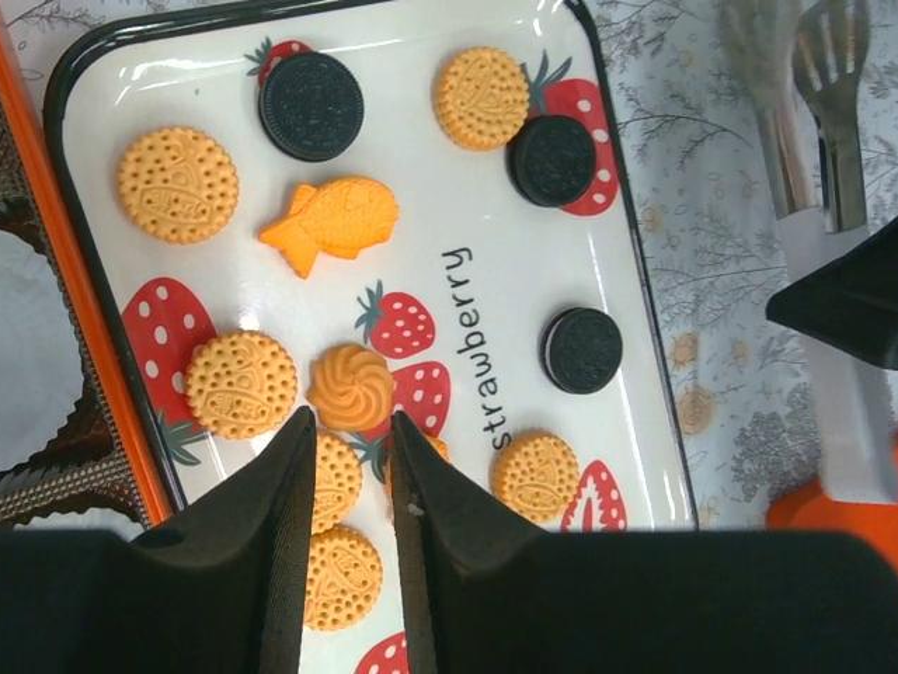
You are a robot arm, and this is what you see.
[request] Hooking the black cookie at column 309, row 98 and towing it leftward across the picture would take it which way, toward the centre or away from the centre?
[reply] Away from the centre
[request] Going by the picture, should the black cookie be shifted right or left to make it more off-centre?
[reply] Left
